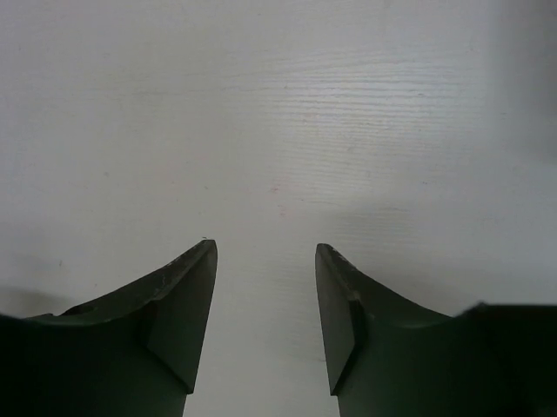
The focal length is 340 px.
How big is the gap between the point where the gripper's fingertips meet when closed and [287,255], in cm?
14.3

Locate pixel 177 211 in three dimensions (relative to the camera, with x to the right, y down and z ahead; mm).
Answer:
(-97, -2, 324)

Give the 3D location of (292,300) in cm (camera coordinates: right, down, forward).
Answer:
(1.2, 7.4, 29.2)

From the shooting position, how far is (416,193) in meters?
0.25

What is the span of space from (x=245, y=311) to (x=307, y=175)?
13.4 cm

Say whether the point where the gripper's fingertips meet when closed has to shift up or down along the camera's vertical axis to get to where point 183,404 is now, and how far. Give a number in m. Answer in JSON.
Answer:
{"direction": "down", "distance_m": 0.040}

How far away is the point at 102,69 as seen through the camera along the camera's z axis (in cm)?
34.1

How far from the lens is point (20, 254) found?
1.314 feet

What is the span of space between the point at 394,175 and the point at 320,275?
0.16 m

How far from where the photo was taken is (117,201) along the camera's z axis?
347mm

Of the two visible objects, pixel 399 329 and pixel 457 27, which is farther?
pixel 457 27

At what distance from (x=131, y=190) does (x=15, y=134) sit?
0.18m

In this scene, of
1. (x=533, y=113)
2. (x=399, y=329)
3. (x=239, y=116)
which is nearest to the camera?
(x=399, y=329)

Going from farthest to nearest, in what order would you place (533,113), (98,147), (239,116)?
(98,147) > (239,116) > (533,113)

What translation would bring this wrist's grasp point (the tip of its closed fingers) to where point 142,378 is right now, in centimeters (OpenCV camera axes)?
(-2.2, 1.8, -7.9)

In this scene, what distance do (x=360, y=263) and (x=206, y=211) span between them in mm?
144

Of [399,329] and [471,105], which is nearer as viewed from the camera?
[399,329]

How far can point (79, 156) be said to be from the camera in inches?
14.15

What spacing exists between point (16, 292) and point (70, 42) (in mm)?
298

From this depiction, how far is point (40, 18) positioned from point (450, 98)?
41.7 cm

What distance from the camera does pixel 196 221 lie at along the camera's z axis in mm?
317

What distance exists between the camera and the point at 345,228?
10.75 inches

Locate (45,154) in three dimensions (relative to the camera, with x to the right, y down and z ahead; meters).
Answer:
(-0.260, -0.066, 0.376)

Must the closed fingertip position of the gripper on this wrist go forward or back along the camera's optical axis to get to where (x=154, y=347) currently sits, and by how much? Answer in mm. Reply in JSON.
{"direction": "back", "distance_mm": 73}

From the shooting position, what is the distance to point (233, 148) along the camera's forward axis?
11.80 inches

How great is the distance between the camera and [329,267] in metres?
0.11

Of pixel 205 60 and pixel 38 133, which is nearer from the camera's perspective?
pixel 205 60
